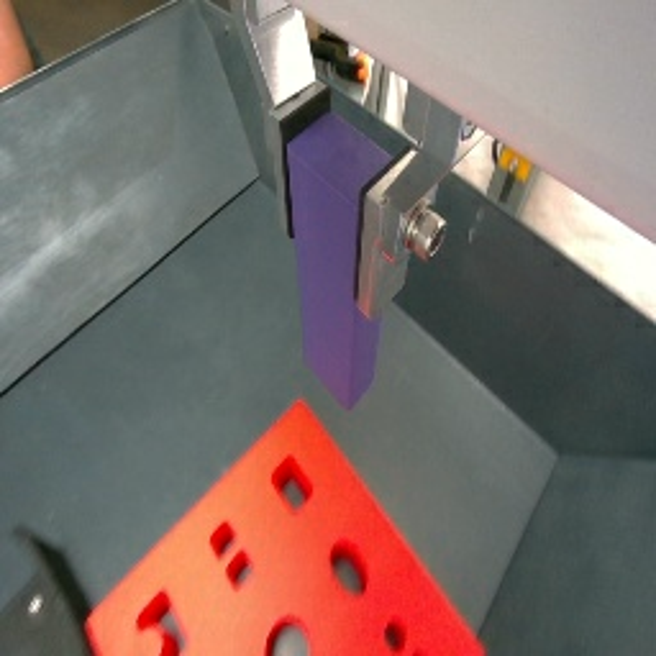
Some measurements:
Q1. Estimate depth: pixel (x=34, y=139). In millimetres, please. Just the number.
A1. 472

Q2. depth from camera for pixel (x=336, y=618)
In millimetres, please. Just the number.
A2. 326

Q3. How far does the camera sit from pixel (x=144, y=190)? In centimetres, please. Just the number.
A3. 54

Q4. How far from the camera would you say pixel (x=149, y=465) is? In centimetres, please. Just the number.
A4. 43

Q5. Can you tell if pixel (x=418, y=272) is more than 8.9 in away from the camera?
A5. yes

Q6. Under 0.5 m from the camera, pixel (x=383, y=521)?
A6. yes

